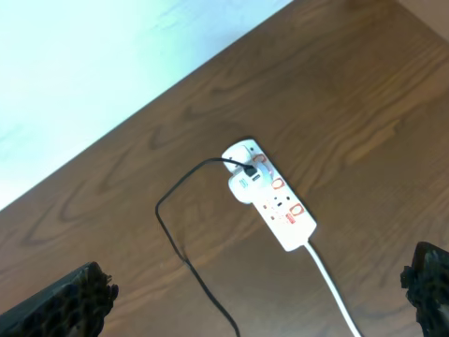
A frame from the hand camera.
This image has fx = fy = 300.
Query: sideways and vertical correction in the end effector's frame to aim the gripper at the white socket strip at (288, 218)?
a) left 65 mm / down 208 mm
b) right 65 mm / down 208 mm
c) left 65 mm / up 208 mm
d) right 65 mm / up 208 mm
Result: b
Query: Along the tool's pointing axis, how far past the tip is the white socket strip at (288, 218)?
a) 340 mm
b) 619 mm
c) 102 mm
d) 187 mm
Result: a
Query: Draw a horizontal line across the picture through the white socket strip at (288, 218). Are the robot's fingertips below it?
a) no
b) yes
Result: b
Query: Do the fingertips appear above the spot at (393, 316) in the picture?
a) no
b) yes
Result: b
